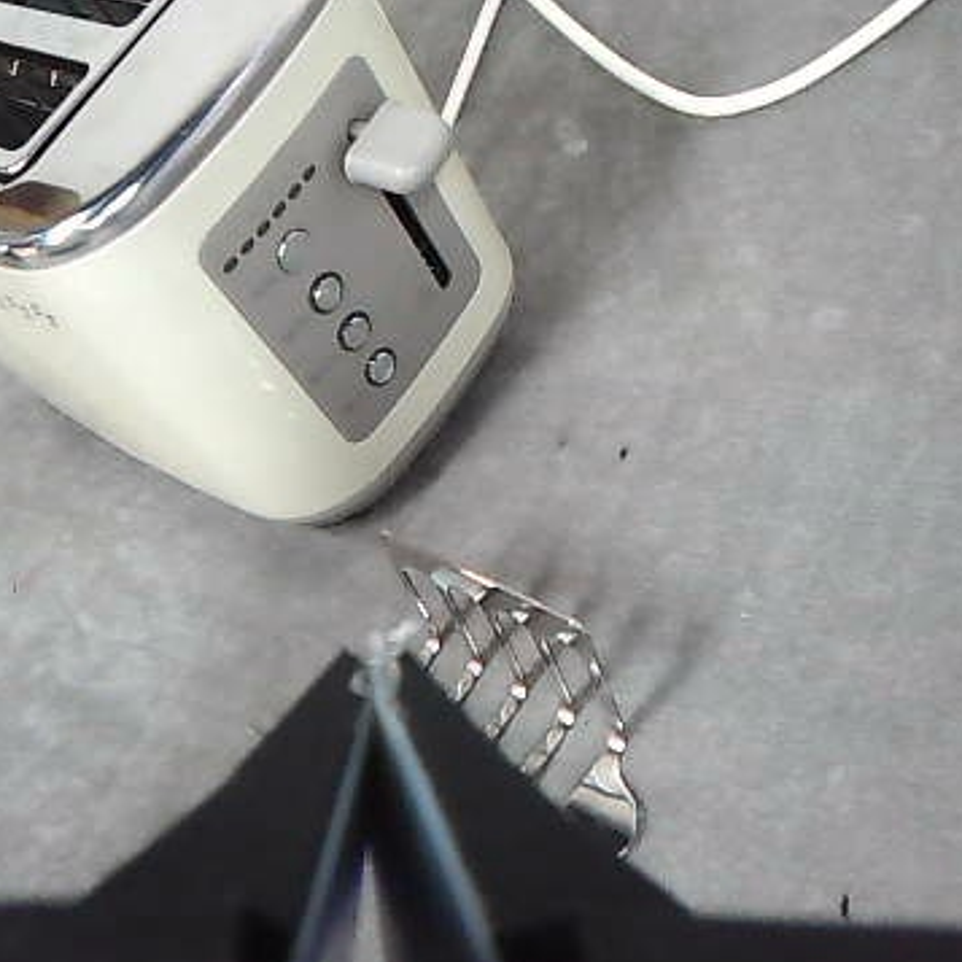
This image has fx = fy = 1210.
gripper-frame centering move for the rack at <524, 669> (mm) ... right: 43, then down: 147
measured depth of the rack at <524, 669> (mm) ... 406
